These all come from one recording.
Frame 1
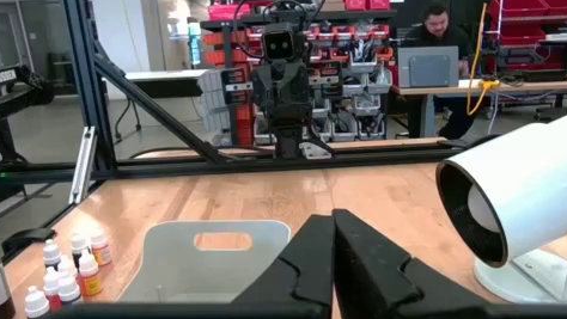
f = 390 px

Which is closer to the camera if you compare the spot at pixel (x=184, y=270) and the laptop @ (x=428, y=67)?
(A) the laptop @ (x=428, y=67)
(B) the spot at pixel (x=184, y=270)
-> (B)
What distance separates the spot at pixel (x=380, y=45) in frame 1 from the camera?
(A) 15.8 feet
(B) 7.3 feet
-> (B)
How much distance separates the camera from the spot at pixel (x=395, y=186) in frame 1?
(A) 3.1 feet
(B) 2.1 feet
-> (B)
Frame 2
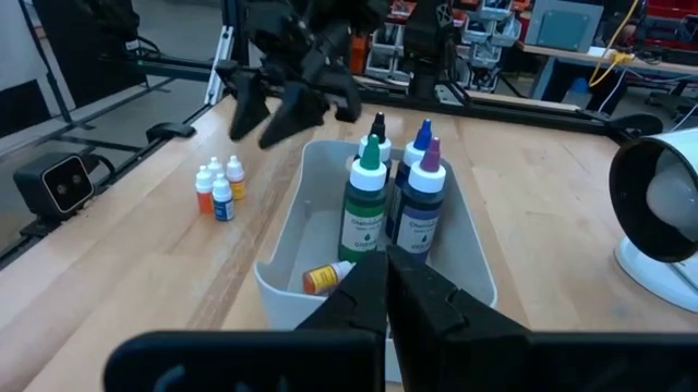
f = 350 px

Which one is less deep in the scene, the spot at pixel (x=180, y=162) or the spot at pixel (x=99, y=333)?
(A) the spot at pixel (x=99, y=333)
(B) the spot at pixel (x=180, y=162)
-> (A)
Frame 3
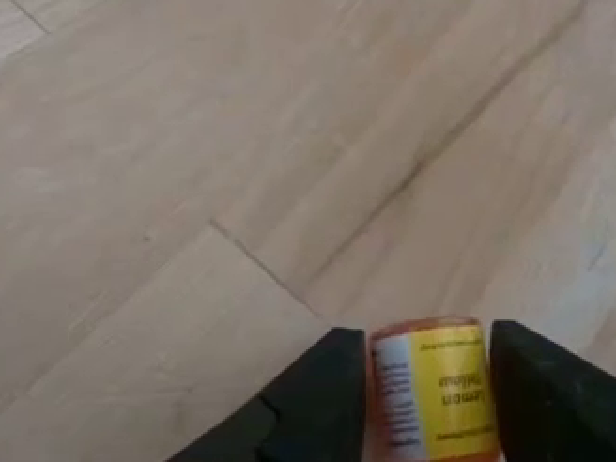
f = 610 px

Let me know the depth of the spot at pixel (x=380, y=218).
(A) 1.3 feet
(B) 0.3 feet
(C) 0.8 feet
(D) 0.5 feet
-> (B)
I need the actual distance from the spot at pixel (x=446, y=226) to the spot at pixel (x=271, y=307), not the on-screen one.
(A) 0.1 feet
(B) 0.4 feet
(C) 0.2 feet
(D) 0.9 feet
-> (A)
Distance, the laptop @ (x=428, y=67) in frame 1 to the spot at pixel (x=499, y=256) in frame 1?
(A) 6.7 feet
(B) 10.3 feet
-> (A)
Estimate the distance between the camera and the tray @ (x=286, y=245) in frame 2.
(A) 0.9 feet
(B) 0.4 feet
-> (A)
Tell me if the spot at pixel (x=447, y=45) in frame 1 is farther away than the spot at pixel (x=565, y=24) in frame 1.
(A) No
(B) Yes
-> (A)
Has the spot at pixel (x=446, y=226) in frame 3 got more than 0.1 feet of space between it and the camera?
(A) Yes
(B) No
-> (A)
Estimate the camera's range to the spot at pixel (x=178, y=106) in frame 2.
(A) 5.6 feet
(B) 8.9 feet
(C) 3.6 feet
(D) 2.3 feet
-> (B)
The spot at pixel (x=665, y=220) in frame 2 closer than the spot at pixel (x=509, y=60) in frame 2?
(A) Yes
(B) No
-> (A)
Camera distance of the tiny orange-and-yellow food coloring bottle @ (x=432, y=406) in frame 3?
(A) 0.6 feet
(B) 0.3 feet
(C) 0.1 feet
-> (B)
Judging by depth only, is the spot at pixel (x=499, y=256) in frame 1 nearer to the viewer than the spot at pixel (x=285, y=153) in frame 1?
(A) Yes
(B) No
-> (A)
